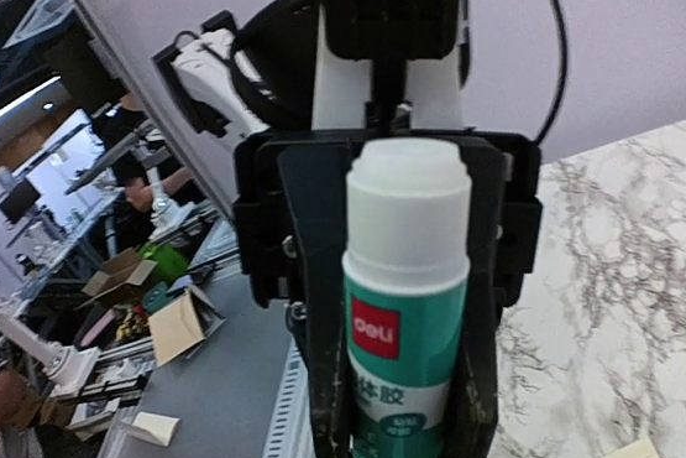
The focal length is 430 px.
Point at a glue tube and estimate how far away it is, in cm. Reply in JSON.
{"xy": [409, 185], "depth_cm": 5.5}
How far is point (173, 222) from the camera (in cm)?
135.7
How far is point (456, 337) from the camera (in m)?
0.068
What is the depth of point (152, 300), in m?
2.473
